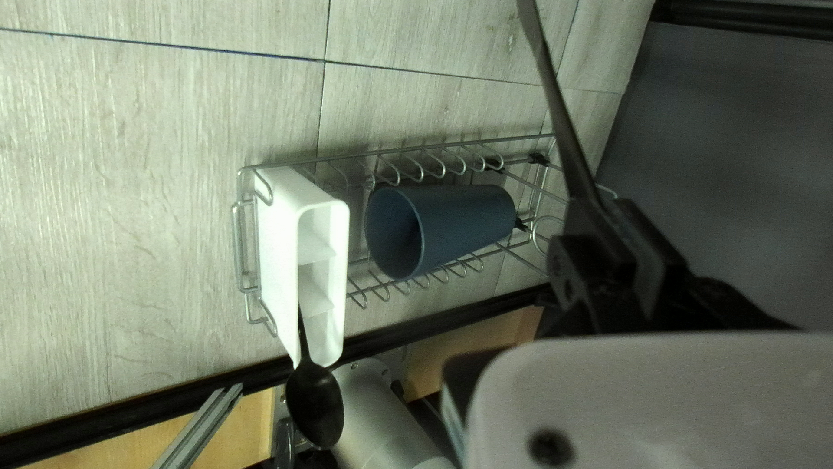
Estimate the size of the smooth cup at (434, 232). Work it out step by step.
Real size ≈ 15.8 cm
Opposite edges: (364, 233), (512, 231)
Size in pixels = √((512 - 364)² + (233 - 231)²) = 148 px
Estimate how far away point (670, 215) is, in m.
0.670
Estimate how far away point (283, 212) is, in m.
0.343
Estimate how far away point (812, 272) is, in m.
0.554
